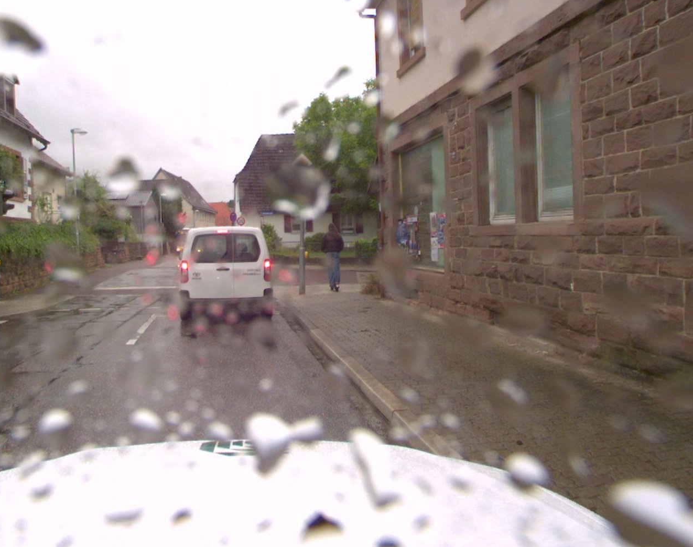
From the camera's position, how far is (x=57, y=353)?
6753 mm

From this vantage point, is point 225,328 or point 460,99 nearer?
point 460,99

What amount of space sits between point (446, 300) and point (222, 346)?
12.8 ft

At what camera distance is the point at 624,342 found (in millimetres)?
5529

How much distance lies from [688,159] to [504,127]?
3.23 meters

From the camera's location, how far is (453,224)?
8.92m

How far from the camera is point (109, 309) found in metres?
11.3

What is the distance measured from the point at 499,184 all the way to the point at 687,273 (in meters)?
3.42

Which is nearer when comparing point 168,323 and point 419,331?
point 419,331

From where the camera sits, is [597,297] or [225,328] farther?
[225,328]

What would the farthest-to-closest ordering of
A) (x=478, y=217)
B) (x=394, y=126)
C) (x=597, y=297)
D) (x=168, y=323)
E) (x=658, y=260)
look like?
(x=394, y=126) > (x=168, y=323) > (x=478, y=217) > (x=597, y=297) > (x=658, y=260)

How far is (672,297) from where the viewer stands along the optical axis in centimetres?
498

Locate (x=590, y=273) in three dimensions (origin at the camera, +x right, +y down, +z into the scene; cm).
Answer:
(229, -3, 585)

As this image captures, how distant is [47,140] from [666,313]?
23.9 m

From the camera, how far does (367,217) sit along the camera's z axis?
130 ft

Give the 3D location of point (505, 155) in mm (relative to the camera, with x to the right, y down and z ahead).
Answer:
(2055, -1601, 7769)

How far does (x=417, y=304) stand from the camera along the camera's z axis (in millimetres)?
10465

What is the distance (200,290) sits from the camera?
9.49 meters

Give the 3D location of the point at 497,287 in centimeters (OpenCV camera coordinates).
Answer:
(187, 16, 758)

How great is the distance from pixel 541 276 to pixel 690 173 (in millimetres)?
2112

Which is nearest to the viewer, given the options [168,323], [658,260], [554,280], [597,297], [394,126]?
[658,260]

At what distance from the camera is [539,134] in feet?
22.8

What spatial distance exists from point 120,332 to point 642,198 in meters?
7.22
